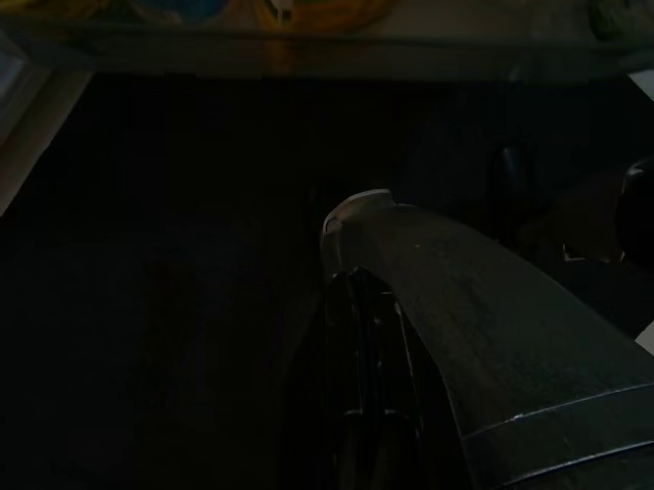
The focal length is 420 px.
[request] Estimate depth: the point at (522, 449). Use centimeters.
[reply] around 8.2 centimeters
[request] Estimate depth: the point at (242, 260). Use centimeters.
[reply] around 58.5 centimeters
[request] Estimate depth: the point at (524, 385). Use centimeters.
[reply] around 9.3 centimeters
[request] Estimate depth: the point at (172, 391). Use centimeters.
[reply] around 58.0 centimeters
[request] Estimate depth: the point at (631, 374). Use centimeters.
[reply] around 9.4 centimeters
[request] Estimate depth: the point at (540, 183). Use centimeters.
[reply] around 65.3 centimeters
